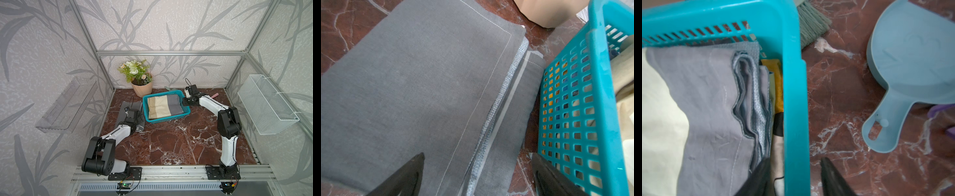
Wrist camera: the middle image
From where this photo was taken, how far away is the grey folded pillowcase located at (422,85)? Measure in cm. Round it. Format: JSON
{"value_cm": 13}
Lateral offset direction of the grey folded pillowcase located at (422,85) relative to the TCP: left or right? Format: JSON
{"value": "left"}
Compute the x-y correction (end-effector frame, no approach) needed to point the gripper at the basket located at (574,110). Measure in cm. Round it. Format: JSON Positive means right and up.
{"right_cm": 10, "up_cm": 3}
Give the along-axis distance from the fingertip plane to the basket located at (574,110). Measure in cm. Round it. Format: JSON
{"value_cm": 3}
